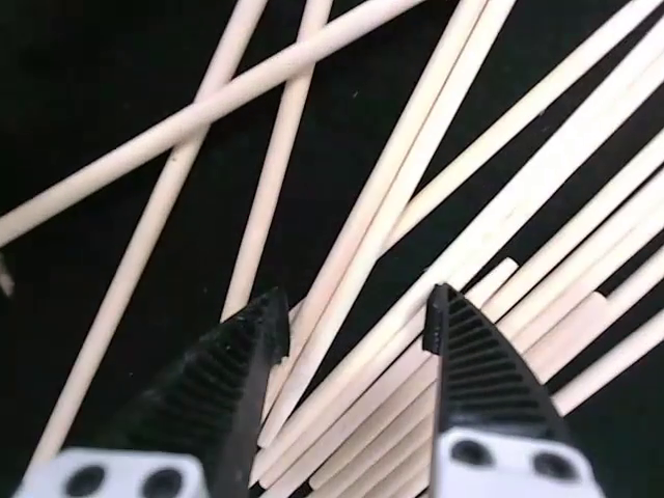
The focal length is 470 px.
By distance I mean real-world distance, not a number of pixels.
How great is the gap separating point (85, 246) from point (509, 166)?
11.8 centimetres

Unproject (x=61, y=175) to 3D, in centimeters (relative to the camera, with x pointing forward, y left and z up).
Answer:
(12.6, 7.1, 1.8)

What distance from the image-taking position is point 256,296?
133mm

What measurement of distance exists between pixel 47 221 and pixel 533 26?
0.138m

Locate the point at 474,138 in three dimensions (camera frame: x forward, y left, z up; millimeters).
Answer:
(124, -39, 27)

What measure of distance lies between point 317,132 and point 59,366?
0.332ft

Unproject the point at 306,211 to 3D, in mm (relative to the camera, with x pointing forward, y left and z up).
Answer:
(129, 5, 9)

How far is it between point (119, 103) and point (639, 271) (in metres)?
0.147

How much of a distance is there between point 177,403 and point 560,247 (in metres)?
0.103

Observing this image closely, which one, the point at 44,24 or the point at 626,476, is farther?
the point at 626,476

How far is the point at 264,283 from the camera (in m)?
0.133

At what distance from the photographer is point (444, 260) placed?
0.130 metres

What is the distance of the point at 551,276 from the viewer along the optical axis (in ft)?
0.428

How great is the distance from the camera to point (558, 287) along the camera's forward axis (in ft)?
0.428

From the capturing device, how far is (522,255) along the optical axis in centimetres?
13.0

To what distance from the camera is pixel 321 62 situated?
12.1 cm

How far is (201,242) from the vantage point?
0.430 feet

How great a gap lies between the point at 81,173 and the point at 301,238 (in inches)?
2.38

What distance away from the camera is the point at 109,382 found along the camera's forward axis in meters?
0.140
